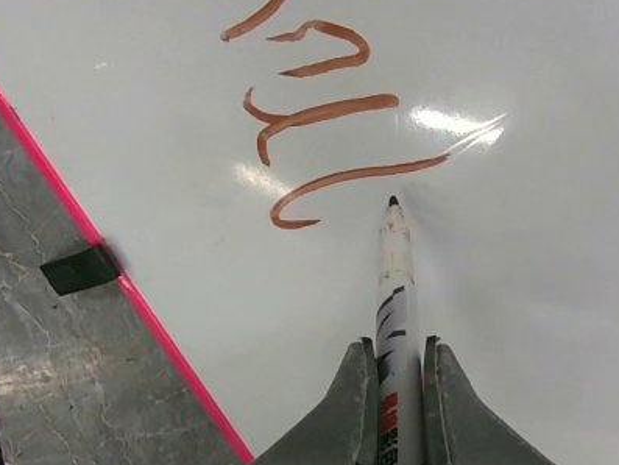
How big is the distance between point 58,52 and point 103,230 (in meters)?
0.058

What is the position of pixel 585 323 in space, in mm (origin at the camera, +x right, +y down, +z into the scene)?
(79, 26, 183)

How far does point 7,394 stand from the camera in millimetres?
271

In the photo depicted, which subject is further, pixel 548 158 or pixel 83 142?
pixel 83 142

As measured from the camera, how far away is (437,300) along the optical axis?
0.201 metres

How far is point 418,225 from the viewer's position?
195 millimetres

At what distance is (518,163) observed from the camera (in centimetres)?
17.5

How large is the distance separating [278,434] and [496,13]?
0.164m

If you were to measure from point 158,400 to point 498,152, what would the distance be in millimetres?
175

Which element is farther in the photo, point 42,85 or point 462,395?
point 42,85

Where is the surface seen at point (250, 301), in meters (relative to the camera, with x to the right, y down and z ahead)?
(-0.019, 0.024, 0.231)

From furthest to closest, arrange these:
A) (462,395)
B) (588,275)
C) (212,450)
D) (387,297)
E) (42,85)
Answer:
(212,450) → (42,85) → (588,275) → (387,297) → (462,395)

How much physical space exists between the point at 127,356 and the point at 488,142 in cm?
17.1

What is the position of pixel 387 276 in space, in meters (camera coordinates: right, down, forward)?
(0.019, 0.011, 0.159)

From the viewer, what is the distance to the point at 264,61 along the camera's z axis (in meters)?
0.196

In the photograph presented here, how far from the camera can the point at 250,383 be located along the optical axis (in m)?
0.245

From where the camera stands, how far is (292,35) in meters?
0.189

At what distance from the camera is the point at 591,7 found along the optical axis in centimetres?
15.4

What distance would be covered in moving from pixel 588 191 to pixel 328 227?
0.255 ft

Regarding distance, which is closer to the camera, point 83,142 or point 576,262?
point 576,262

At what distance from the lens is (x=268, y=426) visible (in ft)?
0.817

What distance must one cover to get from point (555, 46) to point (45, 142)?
16.6 cm

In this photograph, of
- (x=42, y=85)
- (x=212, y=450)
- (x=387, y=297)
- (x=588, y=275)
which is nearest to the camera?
(x=387, y=297)
